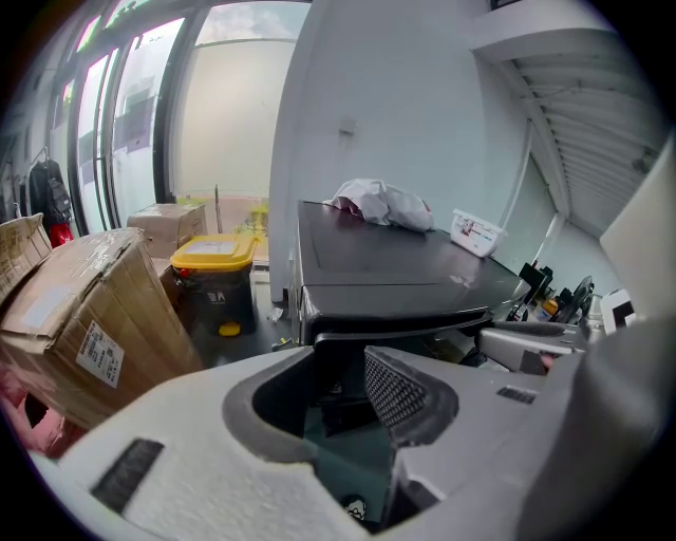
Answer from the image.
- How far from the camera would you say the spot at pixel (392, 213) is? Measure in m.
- 0.374m.
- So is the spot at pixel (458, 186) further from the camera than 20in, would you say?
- yep
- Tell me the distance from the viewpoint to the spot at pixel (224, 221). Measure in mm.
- Roughly 1068mm from the viewpoint.
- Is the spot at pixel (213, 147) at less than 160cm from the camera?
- yep
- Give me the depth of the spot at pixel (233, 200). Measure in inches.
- Maybe 39.8in.
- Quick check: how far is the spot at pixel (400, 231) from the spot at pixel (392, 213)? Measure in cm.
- 5.4cm
